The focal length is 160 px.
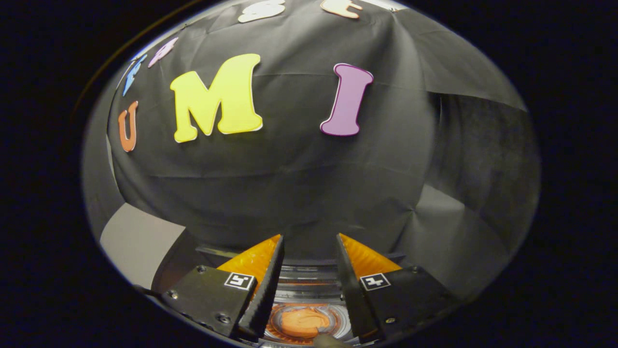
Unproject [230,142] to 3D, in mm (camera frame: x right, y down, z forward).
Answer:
(-277, -128, 456)

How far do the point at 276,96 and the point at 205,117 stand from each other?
25.5 centimetres

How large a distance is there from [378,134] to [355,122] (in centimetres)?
9.5

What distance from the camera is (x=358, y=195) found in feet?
1.878

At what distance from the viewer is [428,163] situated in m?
0.455

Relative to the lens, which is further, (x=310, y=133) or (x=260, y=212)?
(x=260, y=212)

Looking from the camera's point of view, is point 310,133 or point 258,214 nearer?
point 310,133

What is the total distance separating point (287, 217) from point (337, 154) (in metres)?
0.336

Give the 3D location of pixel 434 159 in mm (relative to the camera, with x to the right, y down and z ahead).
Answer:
(436, -68, 432)

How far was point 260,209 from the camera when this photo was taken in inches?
22.51

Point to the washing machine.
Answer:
(309, 285)

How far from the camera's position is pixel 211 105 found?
0.373m

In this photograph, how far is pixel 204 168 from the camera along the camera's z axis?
0.488 m

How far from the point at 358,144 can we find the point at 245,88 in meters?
0.425

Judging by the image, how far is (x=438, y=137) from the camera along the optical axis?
405 millimetres

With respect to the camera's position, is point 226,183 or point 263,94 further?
point 226,183

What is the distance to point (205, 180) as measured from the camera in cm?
50.8

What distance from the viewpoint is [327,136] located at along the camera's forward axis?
1.600 feet
